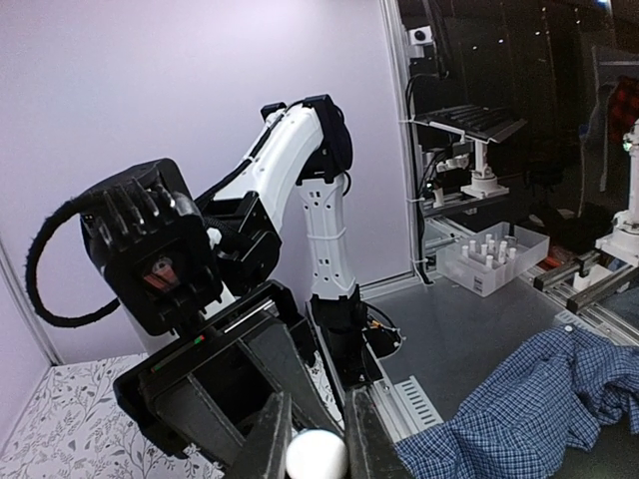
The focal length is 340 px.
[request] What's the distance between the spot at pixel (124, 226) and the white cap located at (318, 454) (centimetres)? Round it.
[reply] 8 cm
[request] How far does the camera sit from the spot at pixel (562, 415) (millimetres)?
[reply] 312 mm
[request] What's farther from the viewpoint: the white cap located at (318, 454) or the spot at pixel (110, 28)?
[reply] the spot at pixel (110, 28)
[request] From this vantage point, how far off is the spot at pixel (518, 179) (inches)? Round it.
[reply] 110 in
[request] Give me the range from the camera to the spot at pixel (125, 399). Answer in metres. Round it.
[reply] 0.12 m
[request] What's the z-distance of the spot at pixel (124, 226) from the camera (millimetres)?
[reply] 83 mm
